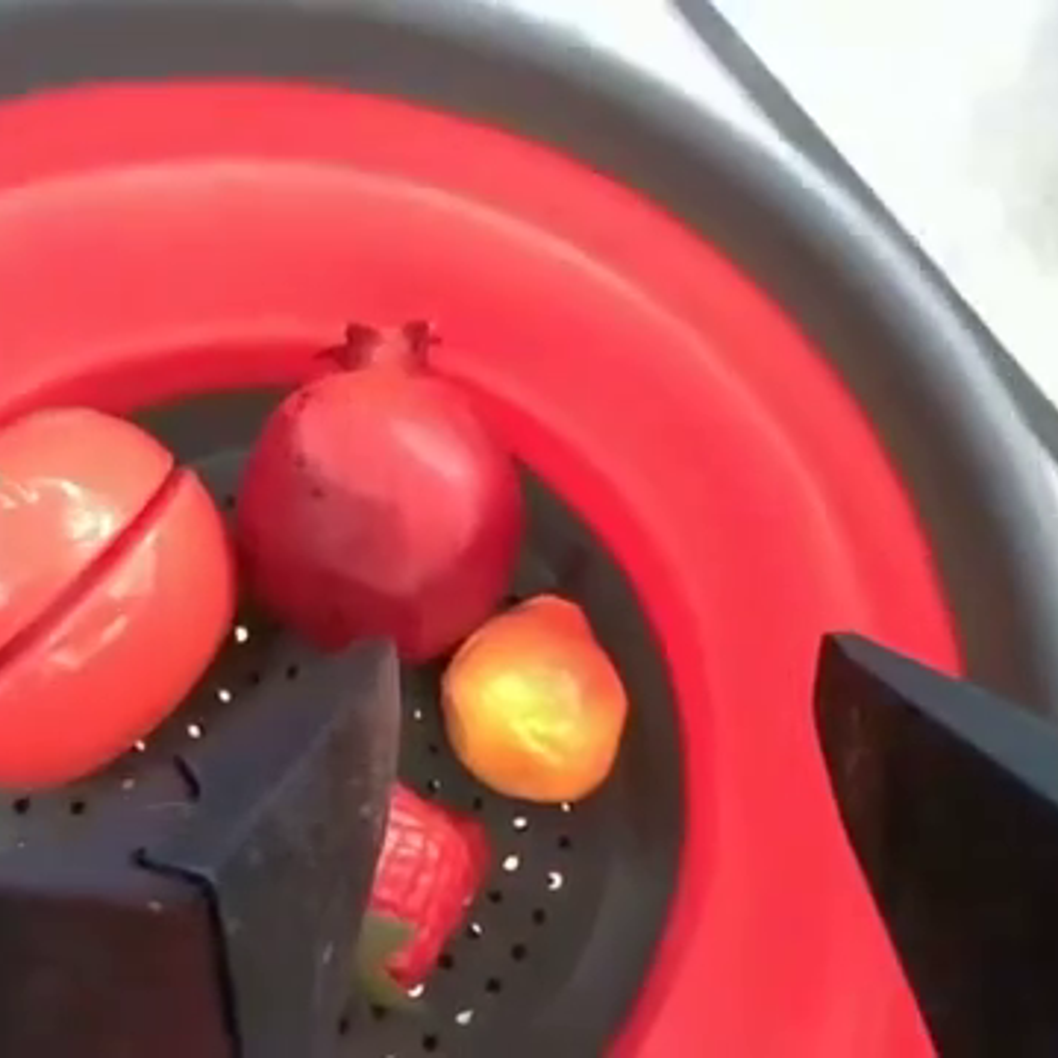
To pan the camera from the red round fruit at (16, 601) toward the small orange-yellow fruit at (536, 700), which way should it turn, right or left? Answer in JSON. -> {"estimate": "right"}
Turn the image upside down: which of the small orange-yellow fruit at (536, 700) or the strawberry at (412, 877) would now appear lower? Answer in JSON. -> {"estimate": "the small orange-yellow fruit"}
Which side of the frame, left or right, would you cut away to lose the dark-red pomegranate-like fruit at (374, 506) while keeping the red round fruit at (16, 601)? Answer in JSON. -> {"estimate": "right"}
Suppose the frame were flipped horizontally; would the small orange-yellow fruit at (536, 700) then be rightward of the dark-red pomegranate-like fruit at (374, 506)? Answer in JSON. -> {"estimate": "no"}
